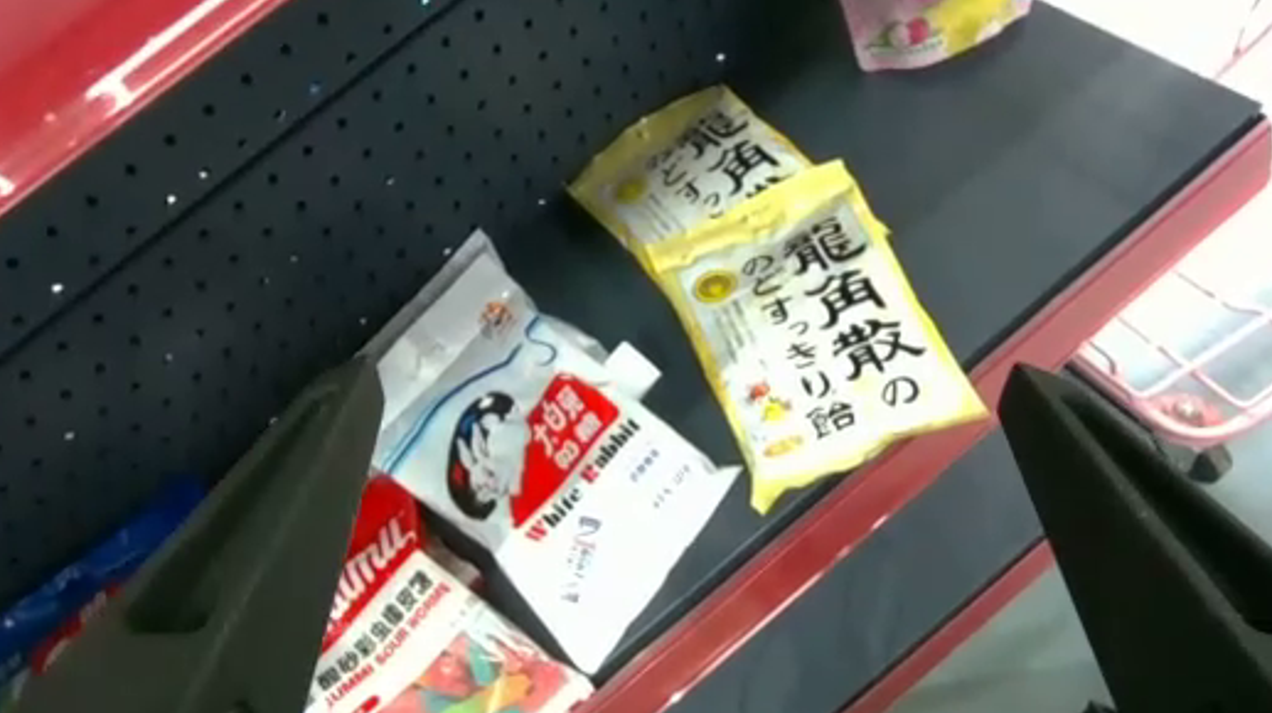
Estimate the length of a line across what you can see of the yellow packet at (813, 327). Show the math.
True span ≈ 12.3 cm
Opposite edges: (707, 374), (908, 287)
Apparent span = √((908 - 707)² + (374 - 287)²) = 219 px
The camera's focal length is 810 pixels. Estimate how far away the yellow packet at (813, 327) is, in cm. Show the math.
Depth = focal length · true span / apparent span = 810 · 12.3 / 219 = 45.5 cm
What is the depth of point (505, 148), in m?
0.529
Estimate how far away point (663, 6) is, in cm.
52.5
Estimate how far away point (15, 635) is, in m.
0.511
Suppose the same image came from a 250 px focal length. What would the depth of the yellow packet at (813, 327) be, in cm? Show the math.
Depth = focal length · true span / apparent span = 250 · 12.3 / 219 = 14.0 cm
